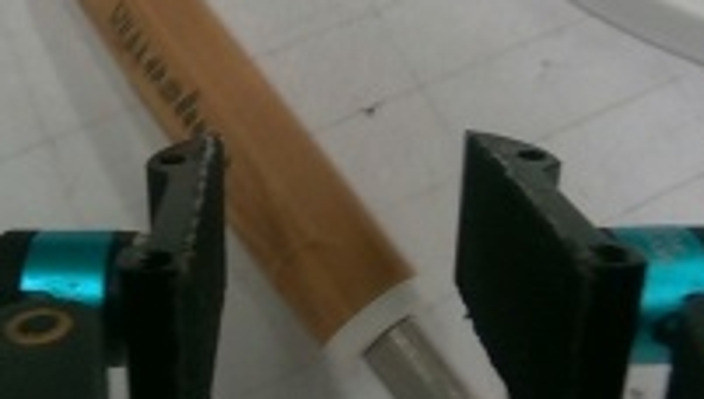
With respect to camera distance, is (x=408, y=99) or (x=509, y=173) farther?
(x=408, y=99)

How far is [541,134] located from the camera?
15.2 cm

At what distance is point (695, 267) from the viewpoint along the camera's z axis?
0.075 metres

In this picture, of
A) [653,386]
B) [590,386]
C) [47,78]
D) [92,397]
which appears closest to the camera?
[92,397]

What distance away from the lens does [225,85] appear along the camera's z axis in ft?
0.360

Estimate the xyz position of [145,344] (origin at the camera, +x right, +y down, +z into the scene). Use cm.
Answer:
(-1.9, 1.3, 6.7)

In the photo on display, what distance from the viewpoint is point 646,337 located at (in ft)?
0.248

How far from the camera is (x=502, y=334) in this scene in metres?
0.091

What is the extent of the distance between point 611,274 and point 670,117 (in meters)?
0.097

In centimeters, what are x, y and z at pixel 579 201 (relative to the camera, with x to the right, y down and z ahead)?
(4.2, 0.0, 14.8)

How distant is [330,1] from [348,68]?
0.016 meters

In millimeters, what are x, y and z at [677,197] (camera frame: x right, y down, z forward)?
(61, -1, 151)

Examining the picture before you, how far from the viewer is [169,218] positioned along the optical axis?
0.247 ft

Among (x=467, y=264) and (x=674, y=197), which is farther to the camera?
(x=674, y=197)

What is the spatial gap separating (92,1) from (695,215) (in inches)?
4.72

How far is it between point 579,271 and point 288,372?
0.071 m

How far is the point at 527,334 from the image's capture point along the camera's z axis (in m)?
0.084

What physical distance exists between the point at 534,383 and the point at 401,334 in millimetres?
49

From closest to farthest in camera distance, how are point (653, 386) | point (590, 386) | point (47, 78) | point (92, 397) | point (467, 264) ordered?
point (92, 397) < point (590, 386) < point (467, 264) < point (653, 386) < point (47, 78)

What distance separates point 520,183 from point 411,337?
5.3cm

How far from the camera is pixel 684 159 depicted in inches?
6.07

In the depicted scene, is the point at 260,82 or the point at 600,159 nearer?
the point at 260,82

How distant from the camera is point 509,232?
3.42 inches
